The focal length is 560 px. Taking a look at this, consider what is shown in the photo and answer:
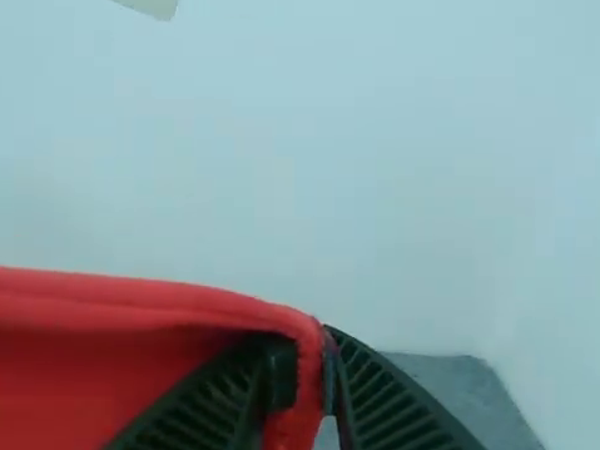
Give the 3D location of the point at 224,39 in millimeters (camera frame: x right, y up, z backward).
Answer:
(-67, 168, -524)

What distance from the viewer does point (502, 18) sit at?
1.860 feet

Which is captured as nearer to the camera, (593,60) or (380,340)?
(593,60)

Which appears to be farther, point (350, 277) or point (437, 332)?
point (437, 332)

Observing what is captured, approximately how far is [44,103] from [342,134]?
27.8 cm

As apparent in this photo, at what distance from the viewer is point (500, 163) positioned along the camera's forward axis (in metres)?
0.655

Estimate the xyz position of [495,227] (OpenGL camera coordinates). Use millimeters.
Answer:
(250, -3, -705)

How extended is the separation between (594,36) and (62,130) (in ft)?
1.824

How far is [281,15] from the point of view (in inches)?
20.61

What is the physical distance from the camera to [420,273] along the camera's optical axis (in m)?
0.711

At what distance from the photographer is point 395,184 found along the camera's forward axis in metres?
0.638

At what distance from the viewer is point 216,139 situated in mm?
567

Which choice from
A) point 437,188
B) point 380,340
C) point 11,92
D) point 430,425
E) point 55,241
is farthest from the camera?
point 380,340

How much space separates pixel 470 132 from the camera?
624mm

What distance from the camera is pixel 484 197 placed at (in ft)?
2.218

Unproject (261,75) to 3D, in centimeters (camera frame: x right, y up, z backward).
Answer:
(-3.6, 14.2, -54.6)

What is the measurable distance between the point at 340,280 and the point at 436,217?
0.459 ft

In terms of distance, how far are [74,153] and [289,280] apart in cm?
26.4

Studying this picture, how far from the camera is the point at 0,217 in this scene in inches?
22.28

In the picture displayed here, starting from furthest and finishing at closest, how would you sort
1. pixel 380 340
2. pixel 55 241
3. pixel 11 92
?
pixel 380 340 > pixel 55 241 > pixel 11 92

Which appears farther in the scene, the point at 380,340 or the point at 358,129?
the point at 380,340

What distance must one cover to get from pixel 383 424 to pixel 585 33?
0.633m
